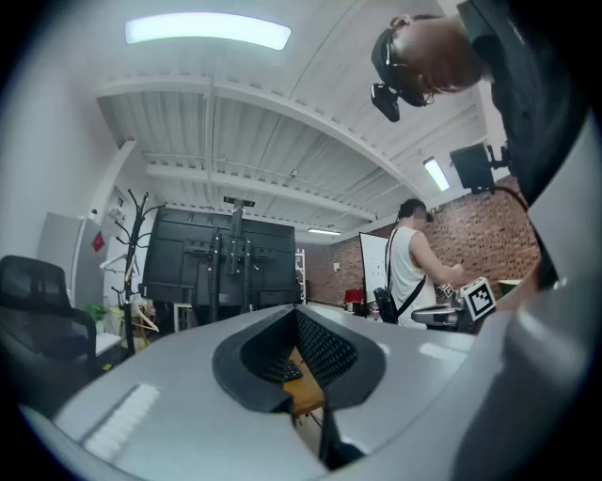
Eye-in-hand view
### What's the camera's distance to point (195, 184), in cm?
220.8 centimetres.

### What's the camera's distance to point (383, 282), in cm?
167.6 centimetres.

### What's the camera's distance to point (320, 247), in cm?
548.8 centimetres.

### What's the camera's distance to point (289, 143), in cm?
174.9 centimetres.

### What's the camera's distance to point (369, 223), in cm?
432.7 centimetres.

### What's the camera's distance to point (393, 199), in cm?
316.4 centimetres.

